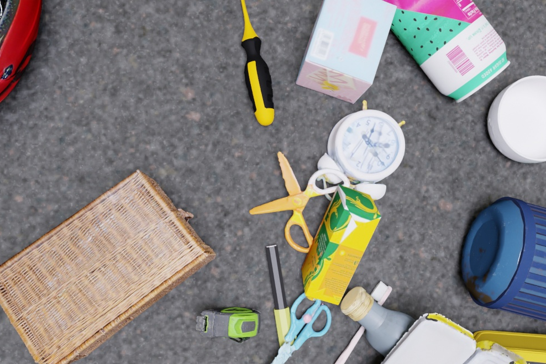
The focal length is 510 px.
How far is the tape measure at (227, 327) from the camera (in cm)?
56.6
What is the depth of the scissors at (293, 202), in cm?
58.8
